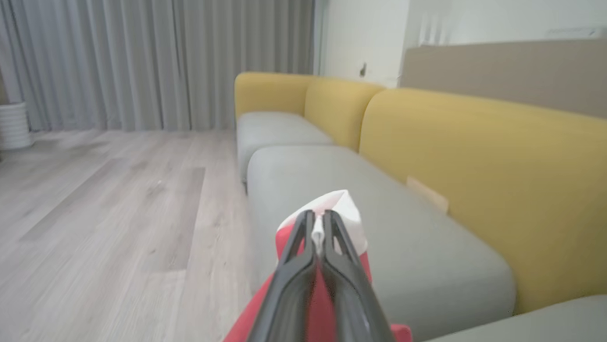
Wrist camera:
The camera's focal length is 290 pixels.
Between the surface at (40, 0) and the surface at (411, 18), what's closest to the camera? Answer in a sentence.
Of the surface at (40, 0) and the surface at (411, 18), the shallower in depth is the surface at (411, 18).
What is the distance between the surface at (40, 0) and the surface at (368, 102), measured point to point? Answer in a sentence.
The estimated distance from the surface at (368, 102) to the surface at (40, 0) is 3.25 m.
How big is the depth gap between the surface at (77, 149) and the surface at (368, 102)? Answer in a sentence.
Compared with the surface at (368, 102), the surface at (77, 149) is farther from the lens by 0.91 m.
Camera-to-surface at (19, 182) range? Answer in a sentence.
Looking through the camera, the surface at (19, 182) is about 1.76 m away.
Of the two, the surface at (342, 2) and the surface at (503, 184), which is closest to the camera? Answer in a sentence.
Of the surface at (503, 184) and the surface at (342, 2), the one nearer the lens is the surface at (503, 184).
